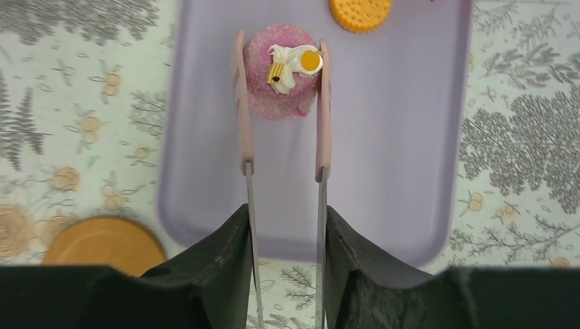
Give me the range from the camera to the lilac tray at (402, 177). Give it in millimetres.
255 mm
Which object has the greater depth, the pink doughnut at (281, 80) or the surface at (372, 217)?
The surface at (372, 217)
Find the distance between the surface at (184, 303) and the camera. Give it in millimetres.
52 mm
Which of these two is further from the camera: the surface at (263, 63), the surface at (443, 117)?
The surface at (443, 117)
Relative to the camera, is the surface at (546, 134) nearer than the surface at (292, 109)?
No
